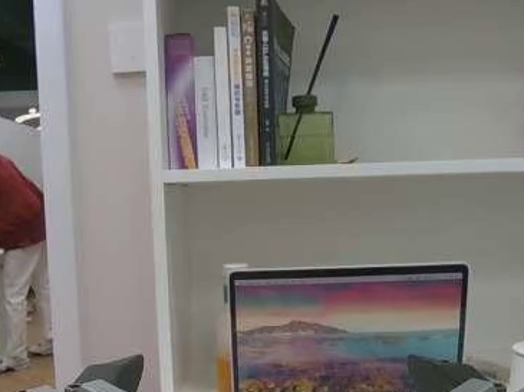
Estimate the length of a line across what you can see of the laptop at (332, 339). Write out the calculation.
Real span ~ 29.4 cm
Opposite edges: (233, 342), (462, 336)
Span in pixels = sqrt((462 - 233)**2 + (342 - 336)**2) = 229 px
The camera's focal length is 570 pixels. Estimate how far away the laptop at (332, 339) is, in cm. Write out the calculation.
Depth = focal length * real span / span in pixels = 570 * 29.4 / 229 = 73.2 cm
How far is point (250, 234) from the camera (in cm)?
104.2
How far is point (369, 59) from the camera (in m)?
1.013
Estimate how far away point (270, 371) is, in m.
0.733
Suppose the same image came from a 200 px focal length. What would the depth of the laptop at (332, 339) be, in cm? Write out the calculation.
Depth = focal length * real span / span in pixels = 200 * 29.4 / 229 = 25.7 cm
